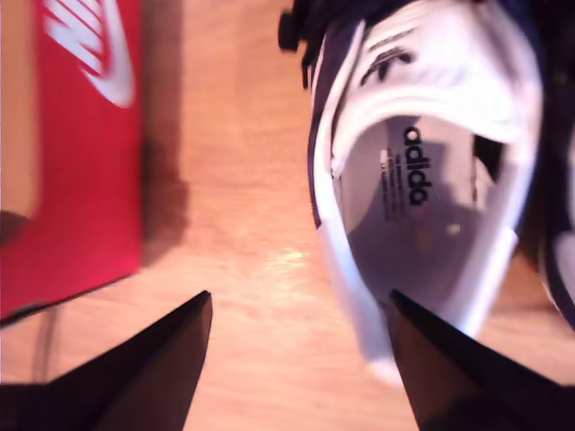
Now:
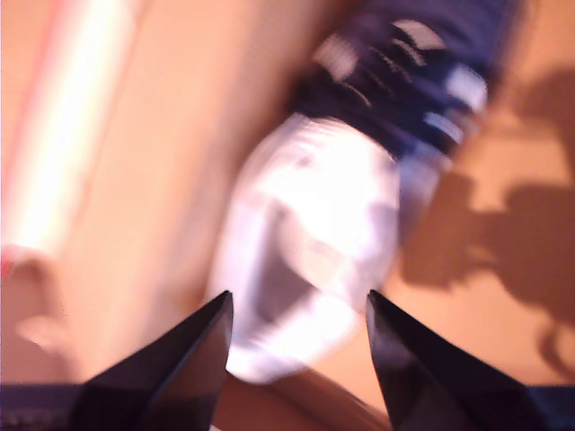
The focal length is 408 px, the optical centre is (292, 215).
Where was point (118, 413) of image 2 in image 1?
on the gripper
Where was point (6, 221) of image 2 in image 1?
out of view
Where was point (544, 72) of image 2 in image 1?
out of view
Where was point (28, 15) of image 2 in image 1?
out of view
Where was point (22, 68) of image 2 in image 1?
out of view
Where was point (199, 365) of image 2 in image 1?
on the gripper
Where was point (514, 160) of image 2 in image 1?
out of view
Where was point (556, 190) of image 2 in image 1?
out of view
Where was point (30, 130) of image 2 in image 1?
out of view
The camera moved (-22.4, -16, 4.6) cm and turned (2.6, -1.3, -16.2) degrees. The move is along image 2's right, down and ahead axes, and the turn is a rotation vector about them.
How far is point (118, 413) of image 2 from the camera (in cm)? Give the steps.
In image 1: it moves with the camera, so can't triangulate
Estimated depth ≈ 6.3 cm
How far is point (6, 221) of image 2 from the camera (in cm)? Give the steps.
In image 1: out of view, so can't triangulate
Estimated depth ≈ 37.7 cm
